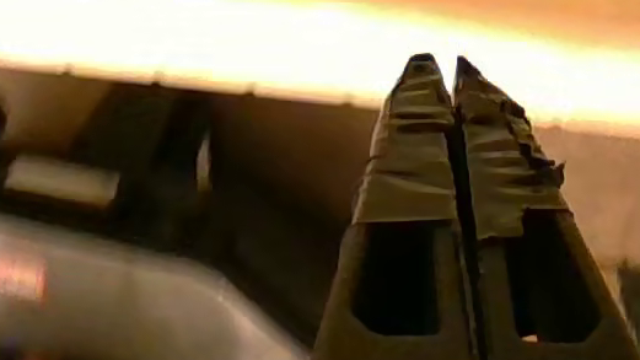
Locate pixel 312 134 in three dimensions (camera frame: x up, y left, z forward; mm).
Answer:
(37, 5, 636)

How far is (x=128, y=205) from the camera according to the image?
49.6 centimetres

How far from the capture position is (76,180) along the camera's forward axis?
20.30 inches

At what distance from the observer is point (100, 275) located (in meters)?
0.475

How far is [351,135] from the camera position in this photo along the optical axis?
629 millimetres

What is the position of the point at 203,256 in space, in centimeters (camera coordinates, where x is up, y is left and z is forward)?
(-4.3, 6.6, 46.1)

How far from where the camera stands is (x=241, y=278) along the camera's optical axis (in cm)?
46.2

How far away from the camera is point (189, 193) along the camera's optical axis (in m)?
0.520

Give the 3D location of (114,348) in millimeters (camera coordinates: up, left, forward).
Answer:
(-103, 125, 502)

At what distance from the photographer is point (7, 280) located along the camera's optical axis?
497 millimetres

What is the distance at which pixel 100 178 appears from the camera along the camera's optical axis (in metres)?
0.521

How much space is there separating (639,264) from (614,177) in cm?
8.6

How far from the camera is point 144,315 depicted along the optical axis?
18.95 inches
